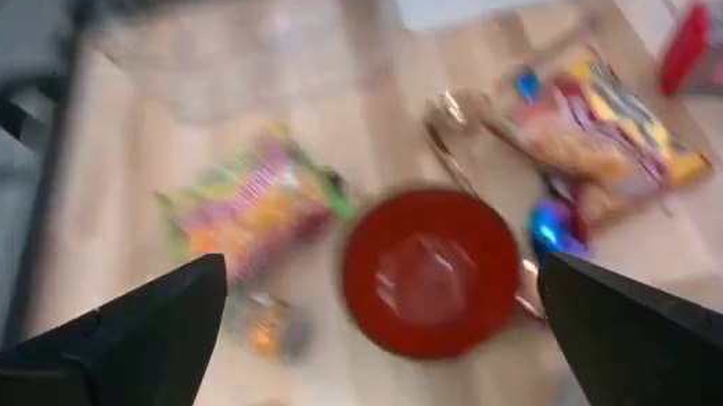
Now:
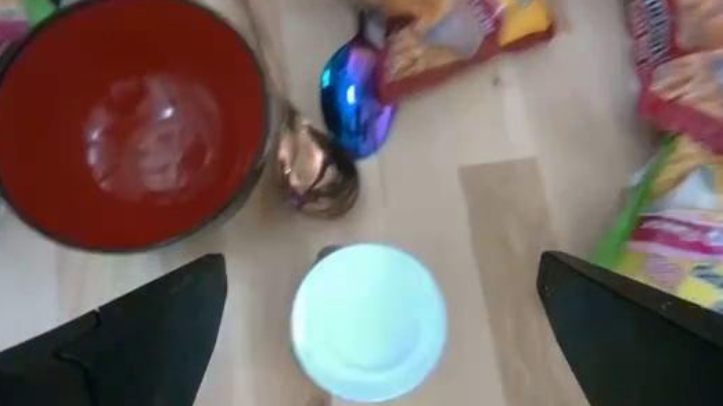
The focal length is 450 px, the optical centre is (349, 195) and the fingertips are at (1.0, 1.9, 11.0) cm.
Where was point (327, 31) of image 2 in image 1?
[521, 188]
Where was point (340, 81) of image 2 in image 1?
[542, 226]
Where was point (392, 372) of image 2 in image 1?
out of view
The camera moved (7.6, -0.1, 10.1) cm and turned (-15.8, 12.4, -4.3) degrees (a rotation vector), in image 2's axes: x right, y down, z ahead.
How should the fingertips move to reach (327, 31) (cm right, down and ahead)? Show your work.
Same point in image 1: (521, 188)
Lens distortion: small
Without the rotation = (521, 188) rotated by (15.8, -12.4, 4.3) degrees = (425, 73)
Parallax in x = 425 − 327 = 98 px
Pixels from centre = 425 − 349 = 76 px
Depth = (focal length × move right − pixels from centre × move ahead) ÷ parallax = (450 × 7.6 − 76 × 10.1) ÷ 98 = (3420 − 767.6) ÷ 98 = 2652.4 ÷ 98 = 27.1 cm
Right of the camera = (x − centre x) × depth ÷ focal length = (327 − 349) × 27.1 ÷ 450 = -1.3 cm
Down from the camera = (y − centre y) × depth ÷ focal length = (31 − 195) × 27.1 ÷ 450 = -9.9 cm
From the fingertips = (right, down, depth) − fingertips = (-1.3, -9.9, 27.1) − (1.0, 1.9, 11.0) = (-2.3, -11.8, 16.1) cm
Between the fingers? no
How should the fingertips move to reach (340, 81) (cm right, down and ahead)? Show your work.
Same point in image 1: (542, 226)
Lens distortion: small
Without the rotation = (542, 226) rotated by (15.8, -12.4, 4.3) degrees = (438, 112)
Parallax in x = 438 − 340 = 98 px
Pixels from centre = 438 − 349 = 89 px
Depth = (focal length × move right − pixels from centre × move ahead) ÷ parallax = (450 × 7.6 − 89 × 10.1) ÷ 98 = (3420 − 898.9) ÷ 98 = 2521.1 ÷ 98 = 25.7 cm
Right of the camera = (x − centre x) × depth ÷ focal length = (340 − 349) × 25.7 ÷ 450 = -0.5 cm
Down from the camera = (y − centre y) × depth ÷ focal length = (81 − 195) × 25.7 ÷ 450 = -6.5 cm
From the fingertips = (right, down, depth) − fingertips = (-0.5, -6.5, 25.7) − (1.0, 1.9, 11.0) = (-1.5, -8.4, 14.7) cm
Between the fingers? no
